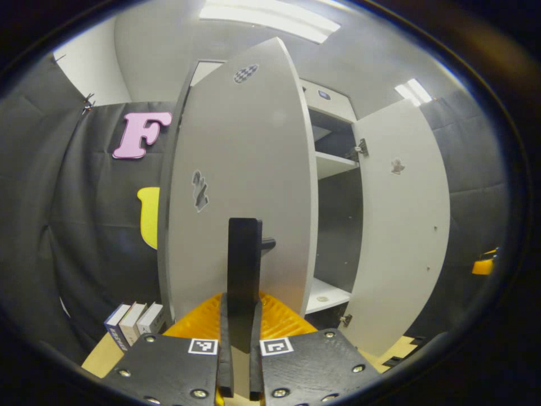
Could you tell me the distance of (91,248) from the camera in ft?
1.507

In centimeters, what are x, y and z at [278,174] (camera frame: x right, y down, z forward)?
(0.7, -2.6, 14.5)

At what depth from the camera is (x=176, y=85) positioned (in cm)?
150.0

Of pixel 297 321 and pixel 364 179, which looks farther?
pixel 364 179

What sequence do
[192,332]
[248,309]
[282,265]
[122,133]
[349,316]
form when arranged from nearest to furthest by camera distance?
[192,332]
[248,309]
[282,265]
[349,316]
[122,133]

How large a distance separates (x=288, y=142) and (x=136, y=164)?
30.15 inches

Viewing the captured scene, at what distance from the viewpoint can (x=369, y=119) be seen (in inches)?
15.71

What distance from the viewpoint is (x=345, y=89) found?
15.65 inches

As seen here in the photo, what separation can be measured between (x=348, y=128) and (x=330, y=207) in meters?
0.299

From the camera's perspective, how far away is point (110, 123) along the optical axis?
0.546m

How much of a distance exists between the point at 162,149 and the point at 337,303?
939mm

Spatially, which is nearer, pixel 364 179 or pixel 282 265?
pixel 282 265

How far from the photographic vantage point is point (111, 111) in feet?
1.789

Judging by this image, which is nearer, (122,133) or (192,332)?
(192,332)

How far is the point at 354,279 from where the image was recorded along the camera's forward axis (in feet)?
1.457

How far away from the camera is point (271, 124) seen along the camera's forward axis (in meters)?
0.153

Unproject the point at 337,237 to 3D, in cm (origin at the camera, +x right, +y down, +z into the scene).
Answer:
(22.1, 12.4, 55.1)

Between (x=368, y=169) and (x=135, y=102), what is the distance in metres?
1.113

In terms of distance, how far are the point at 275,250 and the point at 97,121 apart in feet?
3.523

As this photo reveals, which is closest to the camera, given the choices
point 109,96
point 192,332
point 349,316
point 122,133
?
point 192,332

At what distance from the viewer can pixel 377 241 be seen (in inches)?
15.49

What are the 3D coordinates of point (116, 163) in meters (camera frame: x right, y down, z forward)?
(-0.666, -0.211, 0.563)

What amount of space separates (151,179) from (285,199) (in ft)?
2.374
